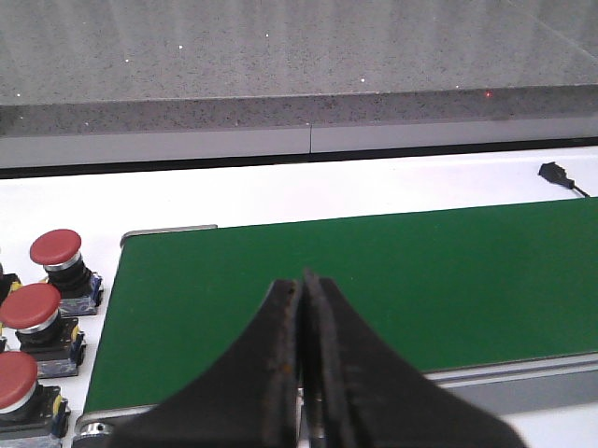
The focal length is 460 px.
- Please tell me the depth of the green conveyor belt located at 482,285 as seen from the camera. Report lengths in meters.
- I'd estimate 0.344 meters.
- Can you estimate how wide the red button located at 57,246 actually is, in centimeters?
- About 3.6 centimeters.
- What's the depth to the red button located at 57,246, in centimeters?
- I'd say 36.5 centimeters.
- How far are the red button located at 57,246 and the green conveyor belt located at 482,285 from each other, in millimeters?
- roughly 329 millimeters
